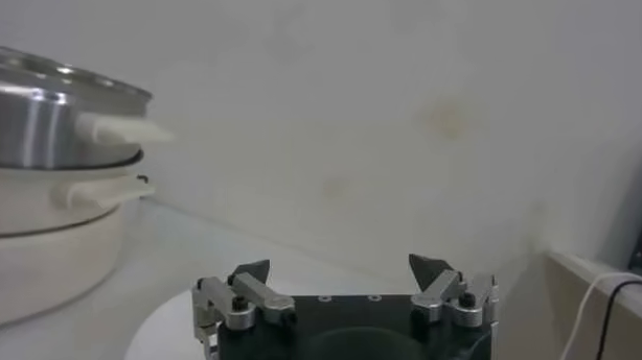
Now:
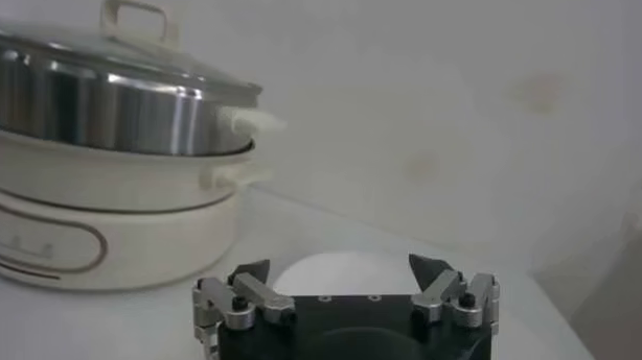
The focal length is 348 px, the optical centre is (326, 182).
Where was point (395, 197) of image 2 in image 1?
[316, 219]
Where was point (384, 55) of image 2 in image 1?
[306, 75]
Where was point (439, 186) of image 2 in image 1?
[359, 208]
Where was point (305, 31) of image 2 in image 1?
[227, 44]
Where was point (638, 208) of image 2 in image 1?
[536, 232]
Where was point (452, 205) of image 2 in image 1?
[371, 227]
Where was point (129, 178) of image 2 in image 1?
out of view
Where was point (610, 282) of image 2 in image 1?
[514, 302]
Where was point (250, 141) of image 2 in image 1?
[137, 153]
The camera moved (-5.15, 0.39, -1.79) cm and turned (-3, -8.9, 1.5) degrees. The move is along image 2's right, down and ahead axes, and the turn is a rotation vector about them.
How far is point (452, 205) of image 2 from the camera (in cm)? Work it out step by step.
Same point in image 1: (371, 227)
Lens distortion: small
With the camera's turn undone = (371, 227) rotated by (3, 8.9, -1.5) degrees = (428, 208)
Disparity in x = 428 - 452 = -24 px
Pixels from centre = 428 - 326 = 102 px
Depth = (focal length * move right - pixels from centre * move ahead) / disparity = (348 * (-5.15) - 102 * (-1.79)) / (-24) = (-1792.2 - (-182.58)) / (-24) = -1609.62 / (-24) = 67.1 cm
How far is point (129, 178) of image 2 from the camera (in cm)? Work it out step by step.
Same point in image 1: out of view, so can't triangulate
Depth ~ 30.8 cm
